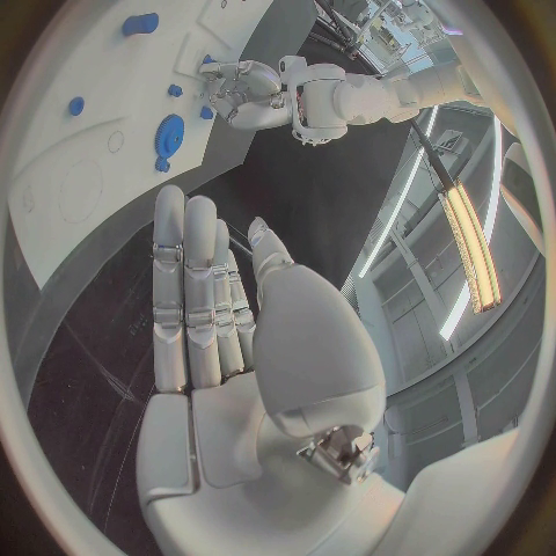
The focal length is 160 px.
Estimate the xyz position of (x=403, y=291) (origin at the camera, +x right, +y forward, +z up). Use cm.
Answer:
(224.7, 211.0, -18.5)

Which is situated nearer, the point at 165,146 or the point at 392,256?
the point at 165,146

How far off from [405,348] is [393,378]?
516 millimetres

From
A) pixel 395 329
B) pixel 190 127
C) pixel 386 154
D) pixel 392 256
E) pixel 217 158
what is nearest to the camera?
pixel 190 127

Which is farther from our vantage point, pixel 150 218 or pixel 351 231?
pixel 351 231

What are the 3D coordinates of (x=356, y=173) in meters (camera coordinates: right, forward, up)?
(0.670, 1.035, 0.668)

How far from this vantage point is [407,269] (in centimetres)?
216.4

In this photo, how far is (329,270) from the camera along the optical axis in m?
1.381

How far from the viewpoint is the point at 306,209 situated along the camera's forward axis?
1160 millimetres

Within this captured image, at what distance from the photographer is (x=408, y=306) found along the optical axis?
193.8cm

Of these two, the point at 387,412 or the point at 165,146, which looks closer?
the point at 165,146

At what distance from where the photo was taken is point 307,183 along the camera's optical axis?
3.548 ft

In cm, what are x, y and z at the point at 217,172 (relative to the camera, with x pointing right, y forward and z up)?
(-19.3, 48.5, 29.9)

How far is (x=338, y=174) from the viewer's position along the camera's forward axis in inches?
41.11

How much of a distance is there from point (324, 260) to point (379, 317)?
152.0 cm

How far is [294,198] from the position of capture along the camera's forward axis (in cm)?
113.0

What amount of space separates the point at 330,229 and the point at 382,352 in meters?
1.493

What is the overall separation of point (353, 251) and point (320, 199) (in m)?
0.509

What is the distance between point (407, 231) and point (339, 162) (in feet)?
9.032

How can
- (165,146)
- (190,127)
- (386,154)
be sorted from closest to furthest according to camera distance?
1. (165,146)
2. (190,127)
3. (386,154)

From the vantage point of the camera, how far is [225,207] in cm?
114.2

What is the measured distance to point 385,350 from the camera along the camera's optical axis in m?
1.679

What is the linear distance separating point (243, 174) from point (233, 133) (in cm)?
67.4
